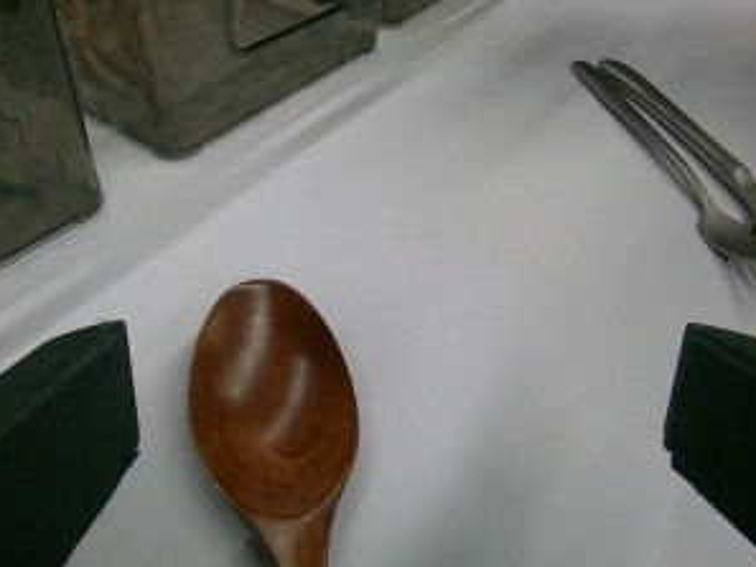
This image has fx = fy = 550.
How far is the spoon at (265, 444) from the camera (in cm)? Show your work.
True size ≈ 3.9 cm
Endpoints: (194, 444), (355, 444)
Size in the image = 355 − 194 = 161 px
Distance from the camera = focal length × true size / size in the image = 550 × 3.9 / 161 = 13.3 cm
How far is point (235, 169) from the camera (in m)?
0.221
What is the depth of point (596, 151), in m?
0.256
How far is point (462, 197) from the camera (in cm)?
22.3
